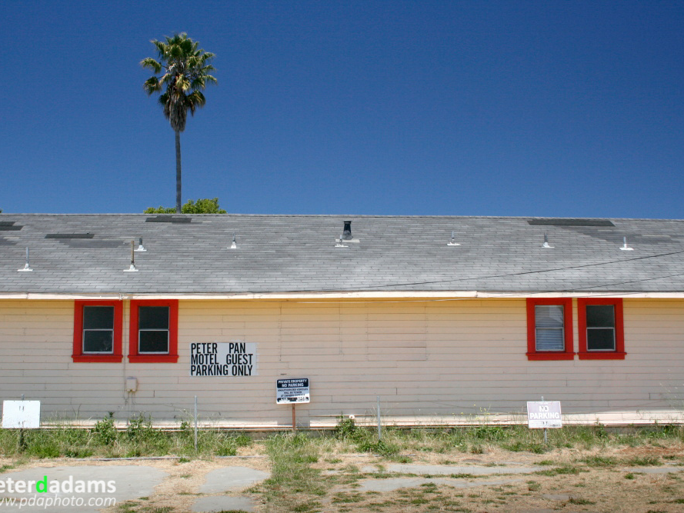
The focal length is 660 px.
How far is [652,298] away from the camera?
45.2 ft

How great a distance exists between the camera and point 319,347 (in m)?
13.4

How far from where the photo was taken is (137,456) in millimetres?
11787

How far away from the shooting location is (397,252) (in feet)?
50.3

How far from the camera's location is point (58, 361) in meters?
13.2

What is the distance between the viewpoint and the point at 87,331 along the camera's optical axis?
530 inches

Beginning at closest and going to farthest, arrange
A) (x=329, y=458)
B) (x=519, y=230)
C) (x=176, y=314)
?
(x=329, y=458) < (x=176, y=314) < (x=519, y=230)

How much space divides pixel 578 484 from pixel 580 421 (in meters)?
4.17

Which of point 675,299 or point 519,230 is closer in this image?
point 675,299

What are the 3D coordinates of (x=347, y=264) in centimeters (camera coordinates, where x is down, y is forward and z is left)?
(17, 1448, -12)

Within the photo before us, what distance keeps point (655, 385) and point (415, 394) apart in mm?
5000

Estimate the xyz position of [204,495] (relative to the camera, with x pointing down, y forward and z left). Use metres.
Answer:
(3.30, 9.15, 1.90)

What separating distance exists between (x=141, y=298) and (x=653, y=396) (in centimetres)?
1057

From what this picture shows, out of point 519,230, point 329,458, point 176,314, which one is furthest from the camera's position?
point 519,230

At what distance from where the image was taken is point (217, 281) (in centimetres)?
1352

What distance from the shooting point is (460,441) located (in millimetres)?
12426

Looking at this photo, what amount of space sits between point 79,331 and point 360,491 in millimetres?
7088

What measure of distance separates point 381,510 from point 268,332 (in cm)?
577

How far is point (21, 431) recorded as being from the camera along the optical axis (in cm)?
1182

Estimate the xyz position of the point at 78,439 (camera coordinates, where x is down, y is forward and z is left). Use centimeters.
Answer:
(336, 1219, 483)

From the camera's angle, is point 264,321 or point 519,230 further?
point 519,230

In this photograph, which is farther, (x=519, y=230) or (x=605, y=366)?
(x=519, y=230)

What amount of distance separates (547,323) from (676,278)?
2.98 metres
